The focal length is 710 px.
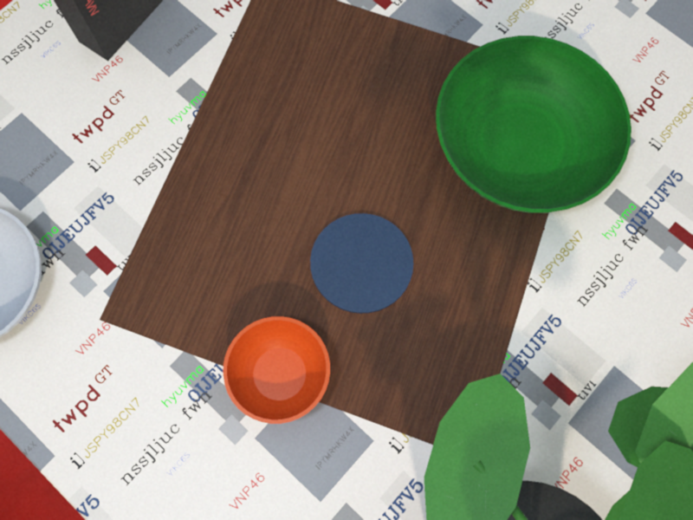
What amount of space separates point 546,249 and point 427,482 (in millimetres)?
367

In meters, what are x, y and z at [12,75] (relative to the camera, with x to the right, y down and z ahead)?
(-0.310, -0.171, 0.659)

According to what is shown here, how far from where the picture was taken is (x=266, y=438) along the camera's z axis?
0.570m

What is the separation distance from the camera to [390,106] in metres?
0.654

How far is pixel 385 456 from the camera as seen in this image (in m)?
0.567

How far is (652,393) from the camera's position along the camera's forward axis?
298 millimetres

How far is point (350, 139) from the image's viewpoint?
0.644m

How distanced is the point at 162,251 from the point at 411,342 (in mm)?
227

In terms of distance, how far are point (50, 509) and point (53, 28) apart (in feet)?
2.798

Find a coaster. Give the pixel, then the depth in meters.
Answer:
[361, 263], 0.607 meters

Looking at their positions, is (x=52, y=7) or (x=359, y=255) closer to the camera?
(x=359, y=255)

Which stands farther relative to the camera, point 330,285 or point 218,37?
point 218,37

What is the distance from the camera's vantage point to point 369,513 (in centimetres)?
55.5

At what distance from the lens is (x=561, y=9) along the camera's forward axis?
68.6 cm

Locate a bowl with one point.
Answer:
(276, 370)

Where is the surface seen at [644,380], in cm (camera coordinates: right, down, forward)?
(24.6, 10.0, 58.6)

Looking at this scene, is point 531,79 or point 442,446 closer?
point 442,446

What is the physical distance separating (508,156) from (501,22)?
143 millimetres

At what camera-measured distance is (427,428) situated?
57.3 cm
